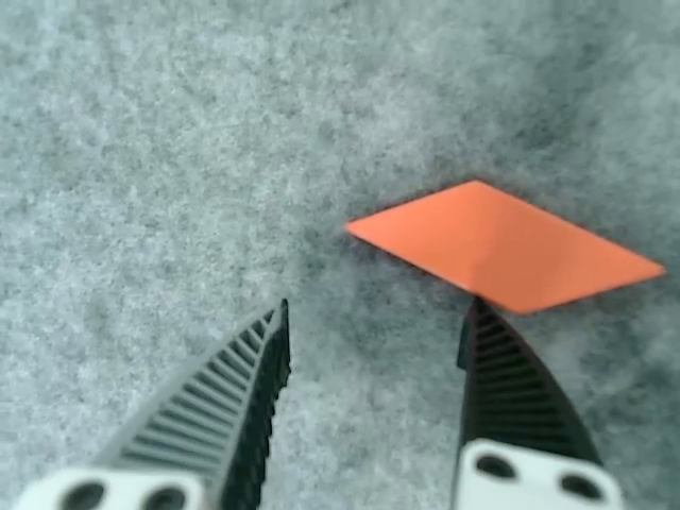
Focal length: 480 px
The estimated depth of the orange parallelogram at pixel 505,244 from the camera is 11.7cm.
In the real scene, pixel 481,151 and the orange parallelogram at pixel 505,244 are separated by 2.5cm, point to point.
Pixel 281,114 sits 12.7cm from the camera.
The camera sees pixel 319,101 at a depth of 12.5cm.
A string stretched from pixel 319,101 to pixel 303,72 would measure 0.8cm.
Pixel 121,78 lies at roughly 13.1cm from the camera.
